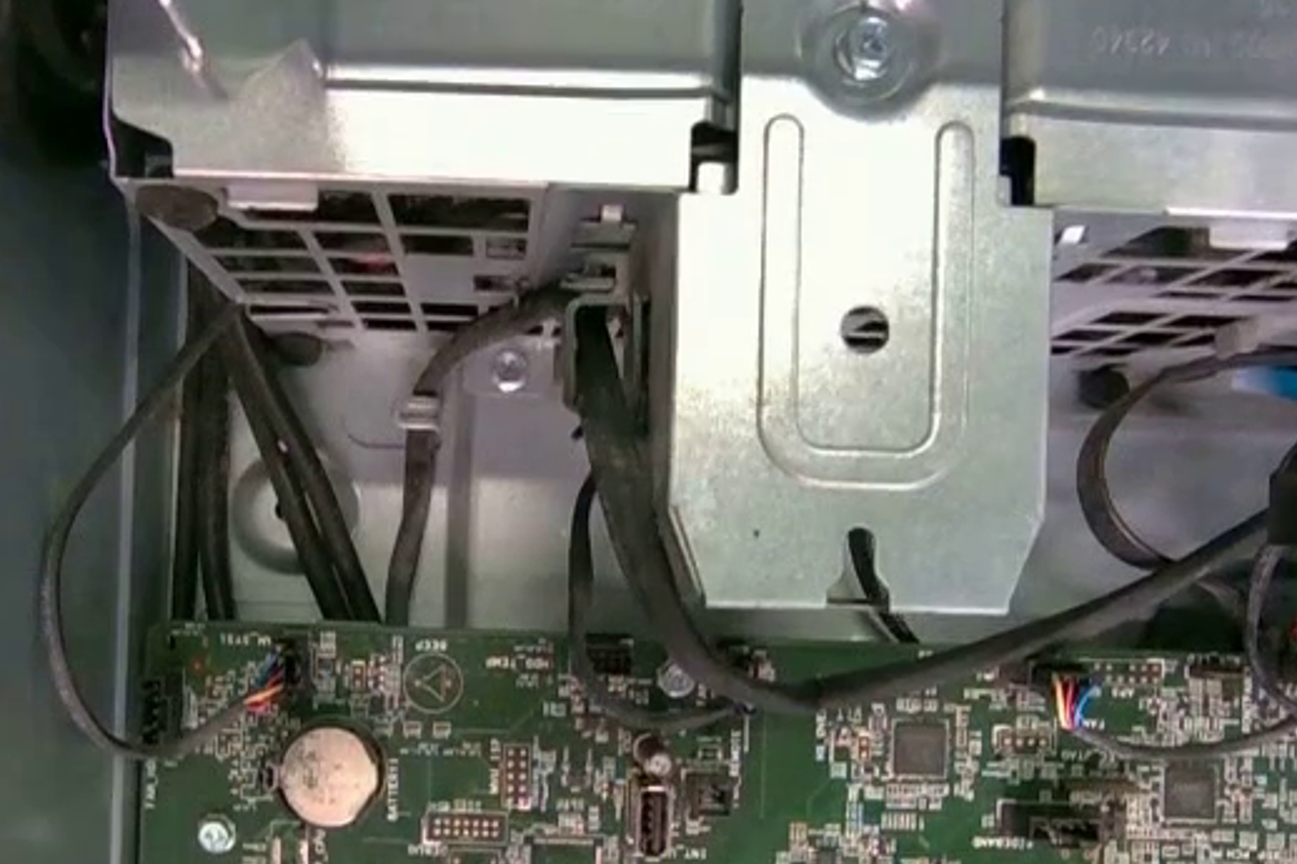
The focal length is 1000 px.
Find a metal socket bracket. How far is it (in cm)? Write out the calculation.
Pixel: (850, 334)
Edge pixels: (661, 279), (1046, 287)
Size in pixels = sqrt((1046 - 661)**2 + (287 - 279)**2) = 385 px
Real size ~ 4.9 cm
Distance from the camera = focal length * real size / size in pixels = 1000 * 4.9 / 385 = 12.7 cm
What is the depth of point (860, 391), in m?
0.125
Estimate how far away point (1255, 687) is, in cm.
20.8
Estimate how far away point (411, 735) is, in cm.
20.7
